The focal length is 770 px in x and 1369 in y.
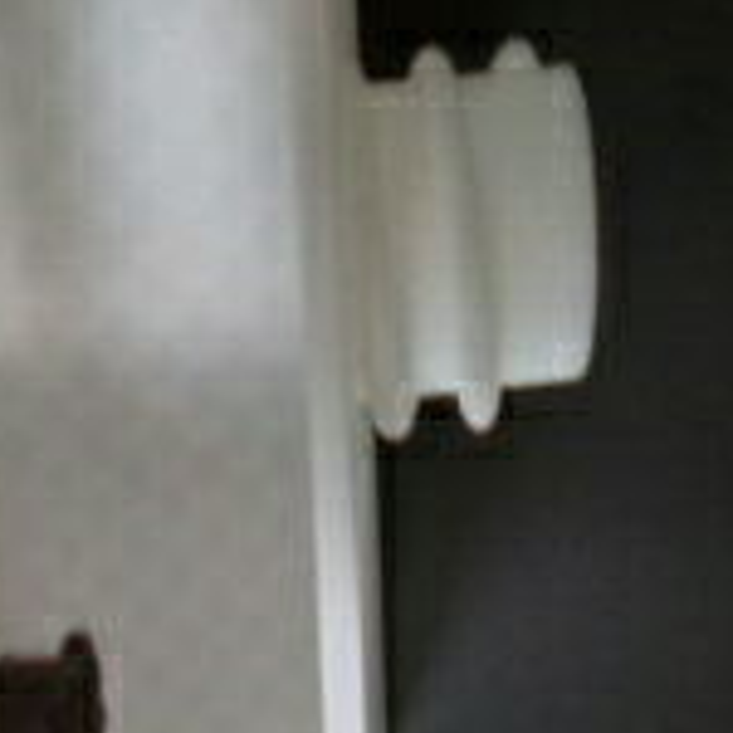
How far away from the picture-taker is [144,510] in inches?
5.00

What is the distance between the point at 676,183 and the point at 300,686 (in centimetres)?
7.7

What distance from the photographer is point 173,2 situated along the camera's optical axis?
11.1 centimetres

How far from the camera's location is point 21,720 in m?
0.076

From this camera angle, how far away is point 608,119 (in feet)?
0.377

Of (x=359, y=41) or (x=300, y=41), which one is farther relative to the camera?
(x=359, y=41)

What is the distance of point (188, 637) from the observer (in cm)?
13.1

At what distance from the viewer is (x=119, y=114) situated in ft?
0.376

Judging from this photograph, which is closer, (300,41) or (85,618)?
(300,41)

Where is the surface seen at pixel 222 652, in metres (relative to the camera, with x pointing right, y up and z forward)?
(-0.023, -0.026, 0.132)

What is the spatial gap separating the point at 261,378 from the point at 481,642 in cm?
4.6

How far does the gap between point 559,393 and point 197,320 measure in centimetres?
5.8

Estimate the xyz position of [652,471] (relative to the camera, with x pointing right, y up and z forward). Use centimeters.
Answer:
(4.8, -1.0, 12.7)

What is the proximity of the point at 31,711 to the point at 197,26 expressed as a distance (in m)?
0.058

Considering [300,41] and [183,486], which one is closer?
[300,41]

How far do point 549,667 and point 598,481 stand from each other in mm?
21

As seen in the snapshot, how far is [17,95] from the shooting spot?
0.115 m

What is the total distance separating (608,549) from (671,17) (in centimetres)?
5.1

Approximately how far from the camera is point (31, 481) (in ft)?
0.416

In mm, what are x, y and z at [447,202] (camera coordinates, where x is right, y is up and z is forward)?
(8, 9, 78)

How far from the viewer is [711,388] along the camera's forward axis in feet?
0.406
